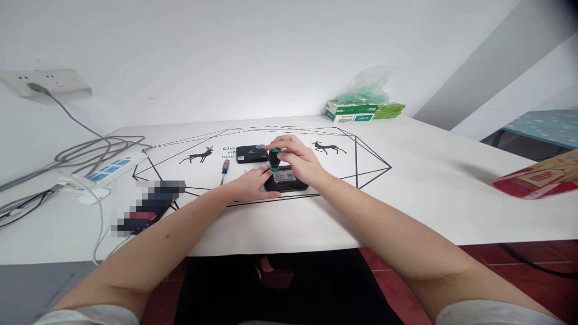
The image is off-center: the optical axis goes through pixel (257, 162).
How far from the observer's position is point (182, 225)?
0.250m

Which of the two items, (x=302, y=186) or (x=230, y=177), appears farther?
(x=230, y=177)

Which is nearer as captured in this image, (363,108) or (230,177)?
(230,177)

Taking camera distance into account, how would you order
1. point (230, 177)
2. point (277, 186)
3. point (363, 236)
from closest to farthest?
point (363, 236), point (277, 186), point (230, 177)

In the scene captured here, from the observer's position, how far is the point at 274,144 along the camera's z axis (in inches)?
10.14

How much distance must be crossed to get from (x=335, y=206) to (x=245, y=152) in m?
0.331

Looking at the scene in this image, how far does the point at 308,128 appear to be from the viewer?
2.173 ft

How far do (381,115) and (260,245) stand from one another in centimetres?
91.4

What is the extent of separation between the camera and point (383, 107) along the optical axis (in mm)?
684

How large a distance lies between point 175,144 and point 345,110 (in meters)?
0.808

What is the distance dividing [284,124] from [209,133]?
1.240 ft

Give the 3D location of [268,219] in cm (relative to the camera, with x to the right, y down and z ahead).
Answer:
(2.3, 16.3, 30.4)

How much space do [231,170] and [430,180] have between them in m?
0.521

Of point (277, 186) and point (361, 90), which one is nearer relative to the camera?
point (277, 186)

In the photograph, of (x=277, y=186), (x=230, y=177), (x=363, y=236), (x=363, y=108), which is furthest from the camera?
(x=363, y=108)

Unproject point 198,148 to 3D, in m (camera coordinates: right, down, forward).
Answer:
(-0.241, -0.072, 0.580)

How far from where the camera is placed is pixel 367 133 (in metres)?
0.606

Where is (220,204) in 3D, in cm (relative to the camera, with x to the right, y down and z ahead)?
(-7.7, 11.8, 29.5)

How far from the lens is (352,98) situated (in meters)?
0.674

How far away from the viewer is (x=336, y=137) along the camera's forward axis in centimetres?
59.0

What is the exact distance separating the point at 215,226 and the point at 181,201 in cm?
13.2

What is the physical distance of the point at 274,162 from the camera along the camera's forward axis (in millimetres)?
299

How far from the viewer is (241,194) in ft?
1.035
